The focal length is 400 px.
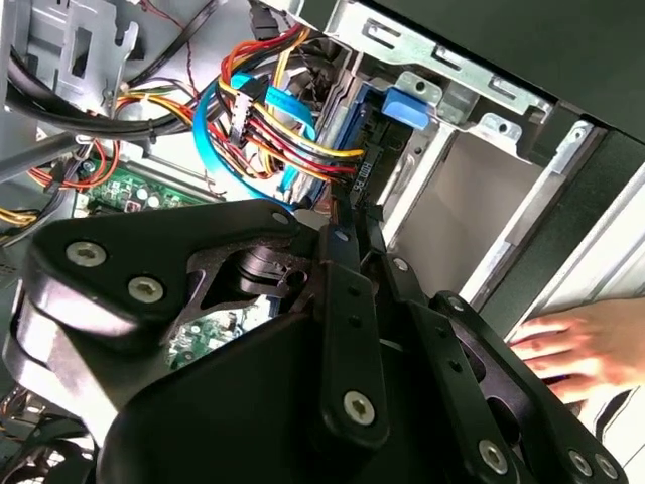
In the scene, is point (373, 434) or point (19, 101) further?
point (19, 101)

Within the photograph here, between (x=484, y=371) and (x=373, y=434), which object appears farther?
(x=484, y=371)

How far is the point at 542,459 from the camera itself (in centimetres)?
8.1

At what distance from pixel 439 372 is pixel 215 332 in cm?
31.8

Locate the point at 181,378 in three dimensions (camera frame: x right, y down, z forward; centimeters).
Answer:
(-2.2, 2.2, 6.4)

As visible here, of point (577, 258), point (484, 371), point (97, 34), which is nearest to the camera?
point (484, 371)

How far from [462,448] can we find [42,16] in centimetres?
33.5

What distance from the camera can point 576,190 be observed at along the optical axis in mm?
145

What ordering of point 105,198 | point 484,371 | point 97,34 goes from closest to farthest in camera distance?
point 484,371 → point 97,34 → point 105,198

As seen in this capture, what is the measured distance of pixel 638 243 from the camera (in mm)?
353

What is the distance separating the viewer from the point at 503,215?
191 mm

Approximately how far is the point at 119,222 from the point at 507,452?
3.31 inches

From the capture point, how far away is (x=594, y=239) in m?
0.351

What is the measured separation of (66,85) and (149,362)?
23.3 cm

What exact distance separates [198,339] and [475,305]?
0.912 feet

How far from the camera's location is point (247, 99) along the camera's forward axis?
156 millimetres

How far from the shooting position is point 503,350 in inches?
4.26

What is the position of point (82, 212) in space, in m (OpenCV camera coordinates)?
(-0.176, -0.020, 0.291)

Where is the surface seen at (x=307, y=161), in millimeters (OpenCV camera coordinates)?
(-5, -32, 166)

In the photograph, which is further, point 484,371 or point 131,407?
point 484,371

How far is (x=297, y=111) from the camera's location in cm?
19.4

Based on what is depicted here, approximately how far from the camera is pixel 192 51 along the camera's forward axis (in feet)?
0.906

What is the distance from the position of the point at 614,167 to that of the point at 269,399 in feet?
0.479
